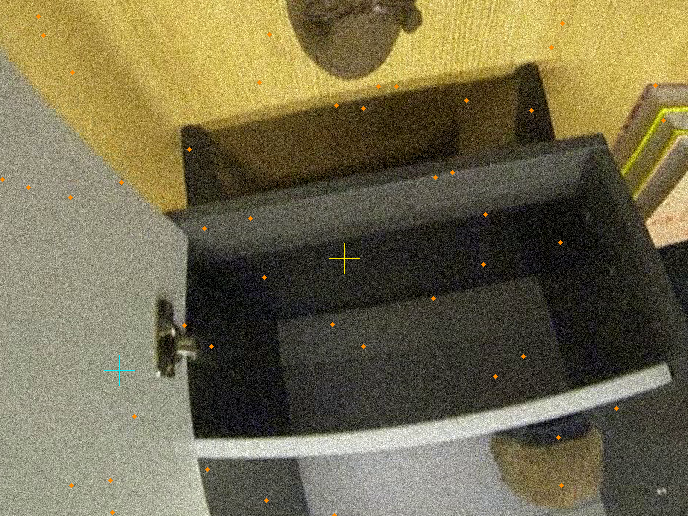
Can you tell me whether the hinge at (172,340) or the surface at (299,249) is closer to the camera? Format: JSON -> {"estimate": "hinge at (172,340)"}
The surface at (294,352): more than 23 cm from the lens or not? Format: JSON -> {"estimate": true}
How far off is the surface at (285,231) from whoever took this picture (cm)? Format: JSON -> {"estimate_cm": 34}
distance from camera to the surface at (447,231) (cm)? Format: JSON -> {"estimate_cm": 37}
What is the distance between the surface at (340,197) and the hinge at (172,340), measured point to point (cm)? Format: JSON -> {"estimate_cm": 15}
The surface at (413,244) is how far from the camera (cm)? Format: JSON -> {"estimate_cm": 39}
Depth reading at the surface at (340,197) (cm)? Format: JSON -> {"estimate_cm": 31}
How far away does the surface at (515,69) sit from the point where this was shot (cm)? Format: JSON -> {"estimate_cm": 33}
